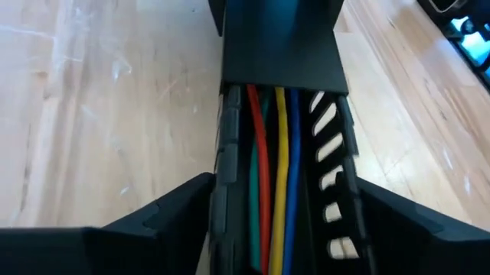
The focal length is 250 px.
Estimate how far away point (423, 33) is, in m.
0.23
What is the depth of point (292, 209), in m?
0.10
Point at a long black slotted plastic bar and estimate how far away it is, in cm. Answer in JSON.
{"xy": [337, 153], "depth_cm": 9.5}
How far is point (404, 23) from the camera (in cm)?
23.5
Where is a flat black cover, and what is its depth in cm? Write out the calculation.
Position in the image: (279, 42)
Edge pixels: (224, 42), (337, 47)
Size in the image = √((337 − 224)² + (47 − 42)²) = 113 px
Real size ≈ 5.1 cm
Distance from the camera = focal length × real size ÷ size in the image = 250 × 5.1 ÷ 113 = 11.3 cm
